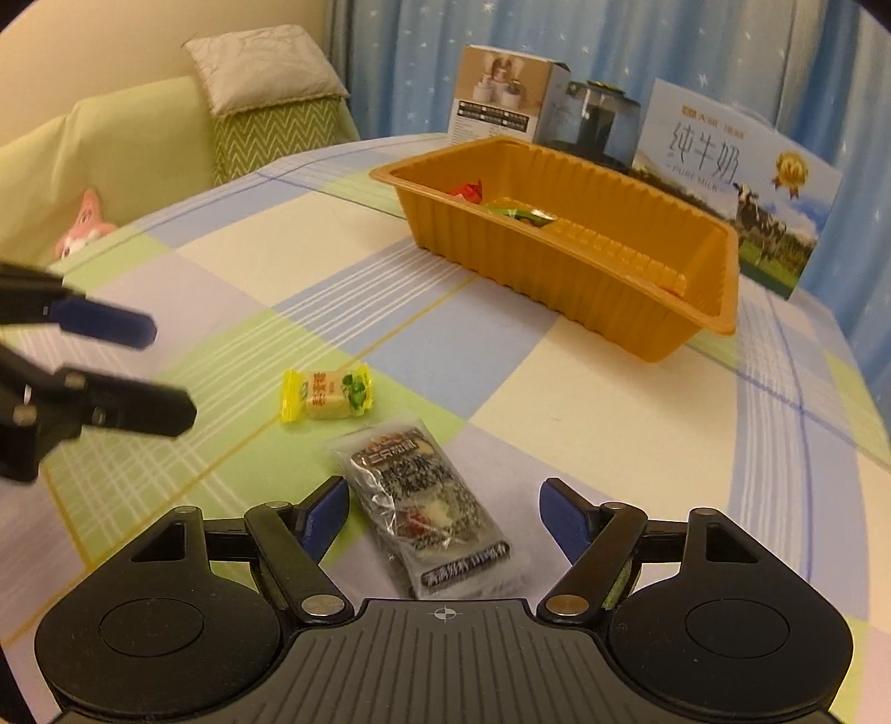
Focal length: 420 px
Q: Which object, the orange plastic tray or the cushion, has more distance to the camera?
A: Probably the cushion.
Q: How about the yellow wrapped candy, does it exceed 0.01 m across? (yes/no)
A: yes
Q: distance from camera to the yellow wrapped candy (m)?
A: Somewhere near 0.190 m.
